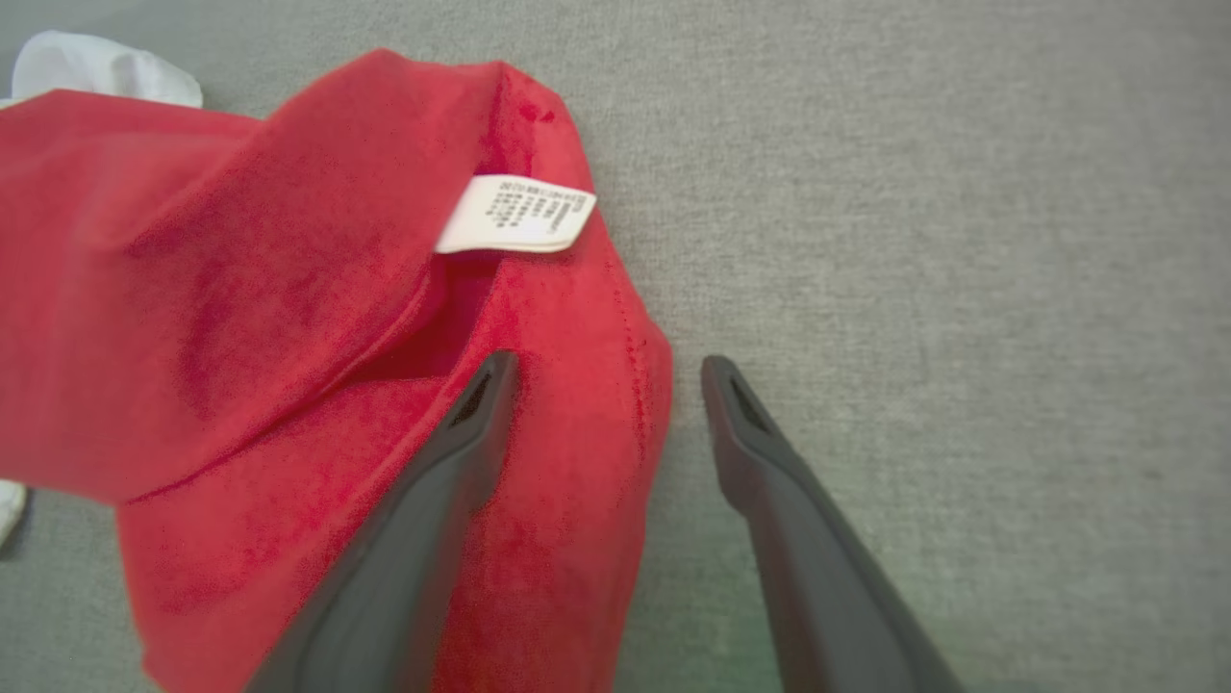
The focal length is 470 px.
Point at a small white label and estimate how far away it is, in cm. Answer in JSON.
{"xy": [519, 213], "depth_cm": 10.5}
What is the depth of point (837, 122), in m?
0.129
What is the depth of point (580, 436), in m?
0.103
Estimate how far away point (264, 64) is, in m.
0.189
